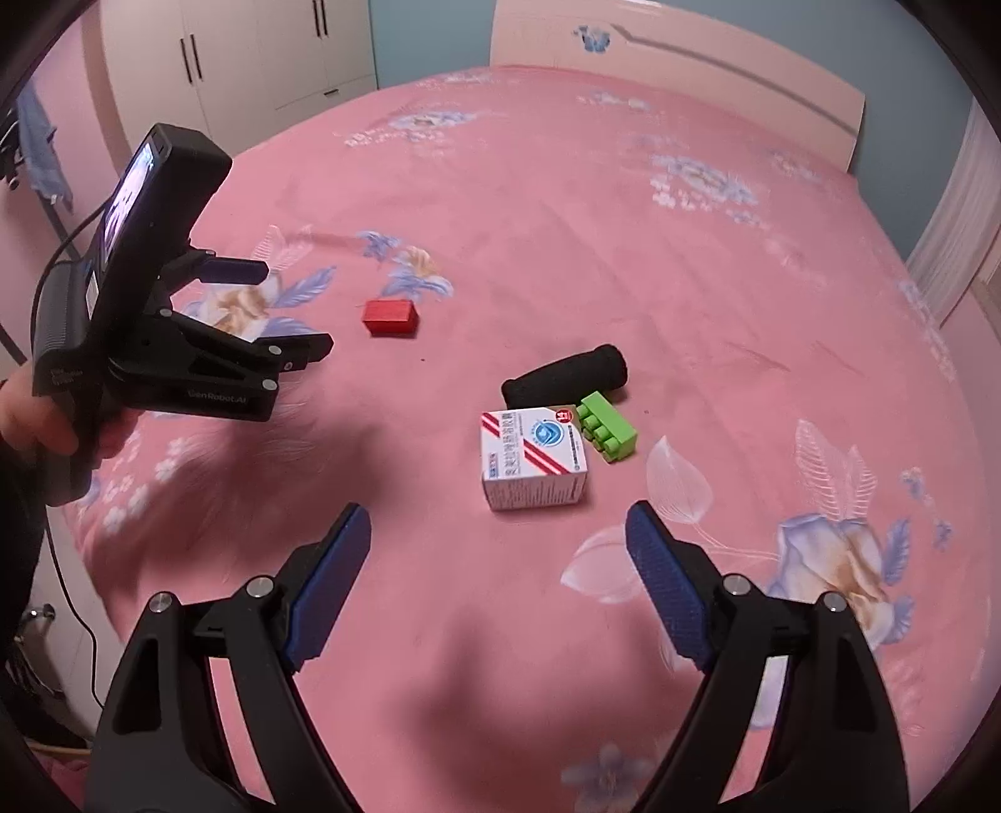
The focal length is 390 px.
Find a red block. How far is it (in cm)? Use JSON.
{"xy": [387, 317], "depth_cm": 28.7}
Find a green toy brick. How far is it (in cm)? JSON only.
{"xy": [610, 433], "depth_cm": 22.9}
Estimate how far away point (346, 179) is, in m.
0.475
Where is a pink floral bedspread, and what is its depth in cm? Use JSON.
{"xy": [498, 665], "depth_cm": 16.8}
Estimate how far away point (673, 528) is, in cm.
21.0
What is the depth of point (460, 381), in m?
0.273
